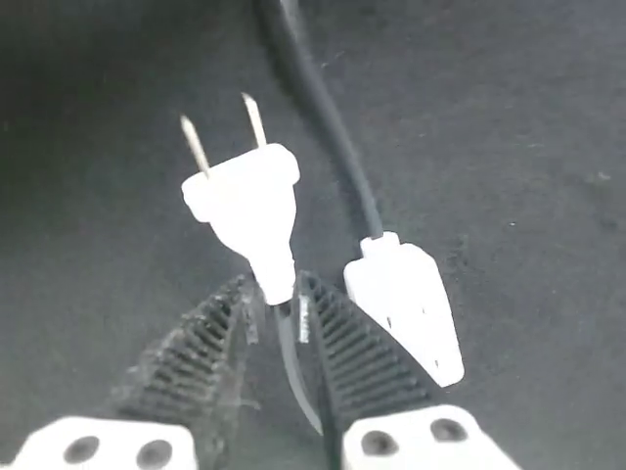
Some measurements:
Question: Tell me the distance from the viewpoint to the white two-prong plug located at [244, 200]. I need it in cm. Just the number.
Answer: 11.1

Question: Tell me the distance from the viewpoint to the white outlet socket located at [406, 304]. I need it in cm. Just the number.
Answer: 14.6

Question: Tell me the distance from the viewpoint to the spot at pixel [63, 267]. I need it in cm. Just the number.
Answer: 14.3

